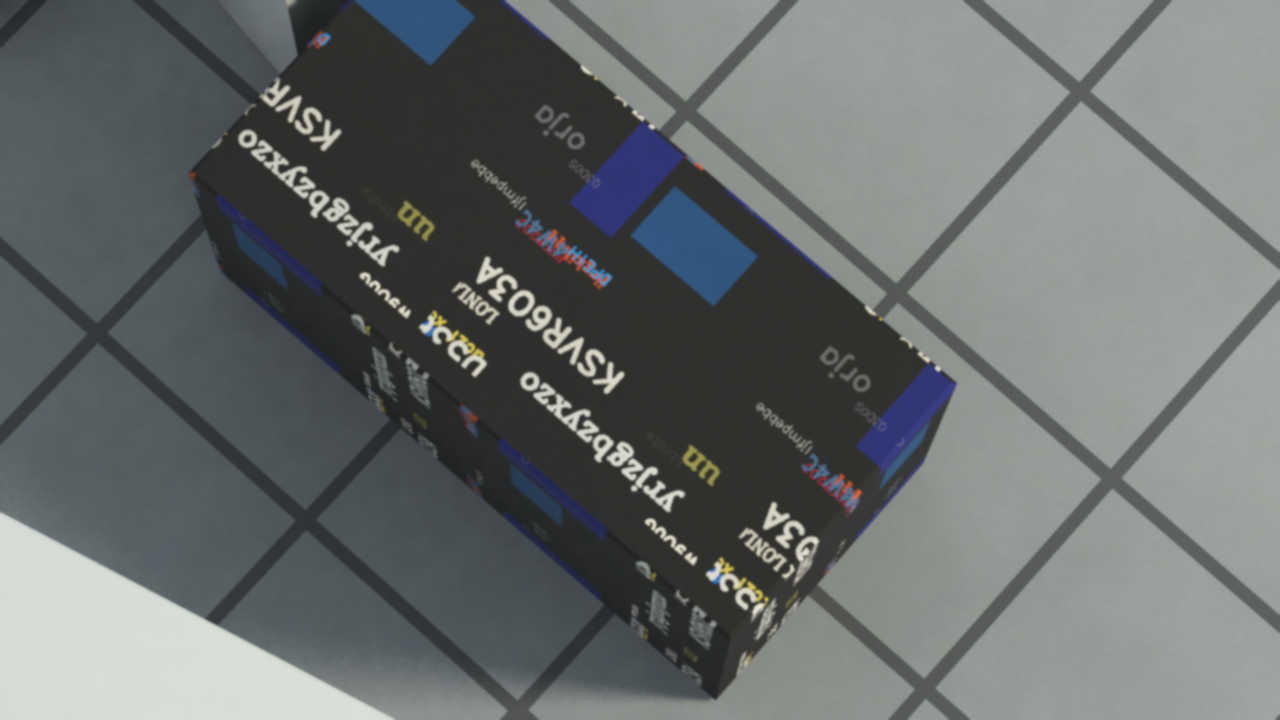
How far does the camera sit from pixel (1081,1) (mm)?

853 millimeters

From the viewpoint of this shot, is the box at (571,318) under 360 millimeters away?

no

distance from camera to pixel (490,495) (mm)?

816 millimeters

What distance is pixel (278,102) from the camera at (mm)?

767 millimeters

What's the length of the vector from the box at (571,318) to pixel (543,27) (mm)?

108 millimeters

Camera distance of pixel (543,27) (mm)?

850 millimeters

Compute the depth of pixel (437,193) in camera coordinates. [mm]

764 millimeters

